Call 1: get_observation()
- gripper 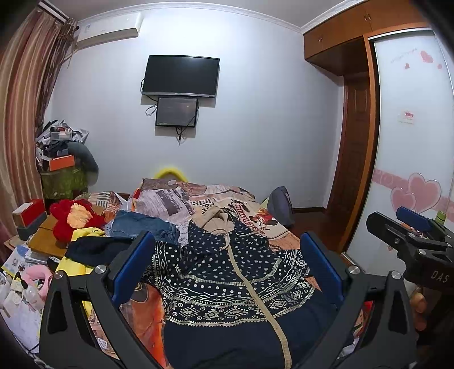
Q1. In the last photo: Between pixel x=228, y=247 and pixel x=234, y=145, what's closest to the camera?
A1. pixel x=228, y=247

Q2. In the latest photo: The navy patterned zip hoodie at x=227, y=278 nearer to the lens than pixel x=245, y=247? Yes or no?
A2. yes

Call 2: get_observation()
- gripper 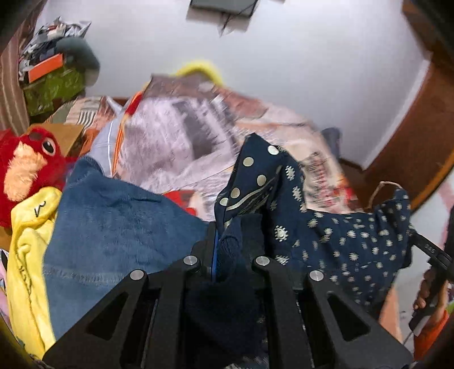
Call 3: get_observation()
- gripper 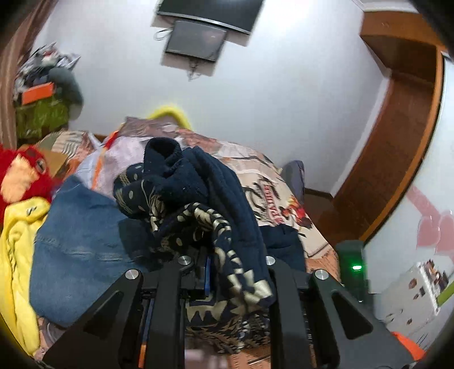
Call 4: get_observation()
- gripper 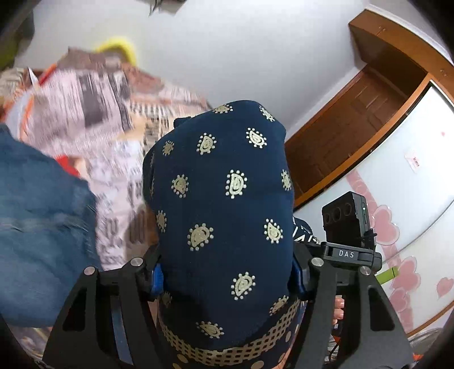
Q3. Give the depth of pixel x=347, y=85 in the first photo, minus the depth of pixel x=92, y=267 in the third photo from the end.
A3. 60.8 in

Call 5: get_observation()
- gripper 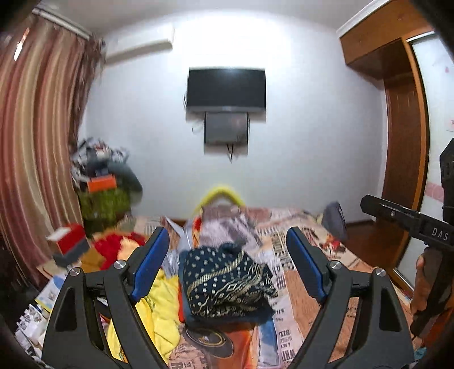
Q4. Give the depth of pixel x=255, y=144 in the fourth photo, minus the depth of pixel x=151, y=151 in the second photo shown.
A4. -10.3 in

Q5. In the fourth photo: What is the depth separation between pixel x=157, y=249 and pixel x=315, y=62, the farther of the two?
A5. about 48.7 in

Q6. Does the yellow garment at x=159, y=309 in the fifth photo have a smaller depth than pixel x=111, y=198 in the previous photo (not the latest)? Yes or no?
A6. no

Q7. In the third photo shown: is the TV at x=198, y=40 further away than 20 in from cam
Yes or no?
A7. yes

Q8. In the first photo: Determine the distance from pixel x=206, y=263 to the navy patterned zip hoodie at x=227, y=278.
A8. about 3.6 in

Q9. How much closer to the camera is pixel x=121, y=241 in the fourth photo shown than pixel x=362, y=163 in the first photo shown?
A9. 53.6 in

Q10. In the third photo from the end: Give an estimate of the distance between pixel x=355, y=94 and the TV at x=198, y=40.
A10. about 64.6 in

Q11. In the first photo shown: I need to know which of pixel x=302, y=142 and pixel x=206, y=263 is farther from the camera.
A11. pixel x=302, y=142

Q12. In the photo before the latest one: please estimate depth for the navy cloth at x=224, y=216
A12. about 2.9 in

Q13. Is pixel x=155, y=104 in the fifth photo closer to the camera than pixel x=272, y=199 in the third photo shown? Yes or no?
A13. no

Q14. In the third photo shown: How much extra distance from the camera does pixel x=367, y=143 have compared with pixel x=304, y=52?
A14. about 19.3 in

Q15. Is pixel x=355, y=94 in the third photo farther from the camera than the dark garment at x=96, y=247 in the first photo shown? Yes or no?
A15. yes

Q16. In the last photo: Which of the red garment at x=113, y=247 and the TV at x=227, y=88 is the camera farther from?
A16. the TV

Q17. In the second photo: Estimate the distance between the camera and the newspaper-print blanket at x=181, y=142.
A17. about 15.0 in

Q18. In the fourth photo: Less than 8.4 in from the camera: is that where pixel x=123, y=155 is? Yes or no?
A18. no

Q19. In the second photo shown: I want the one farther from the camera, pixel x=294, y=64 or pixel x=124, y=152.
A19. pixel x=294, y=64

